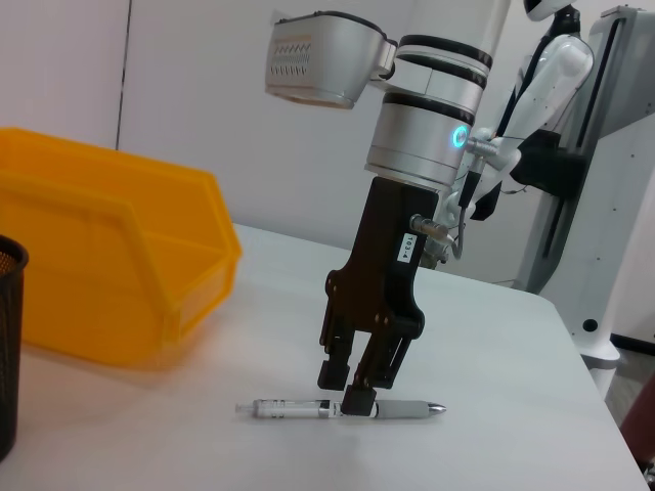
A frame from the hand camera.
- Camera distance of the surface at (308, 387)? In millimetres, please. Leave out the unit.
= 447
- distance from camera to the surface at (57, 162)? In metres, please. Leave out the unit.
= 0.512
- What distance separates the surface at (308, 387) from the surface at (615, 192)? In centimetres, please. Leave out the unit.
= 179.2
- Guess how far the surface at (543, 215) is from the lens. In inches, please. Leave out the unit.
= 82.6
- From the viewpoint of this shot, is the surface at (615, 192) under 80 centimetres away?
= no
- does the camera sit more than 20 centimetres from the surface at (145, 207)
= yes
